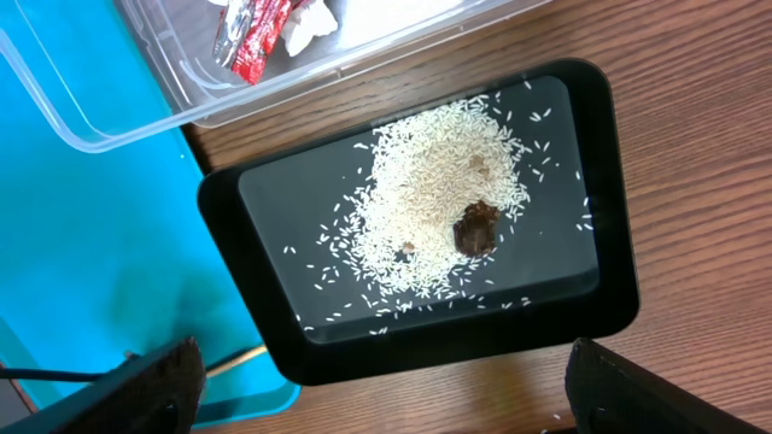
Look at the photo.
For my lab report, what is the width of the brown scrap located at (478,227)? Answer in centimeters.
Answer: 2.9 cm.
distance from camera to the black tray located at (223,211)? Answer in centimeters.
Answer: 30.0 cm.
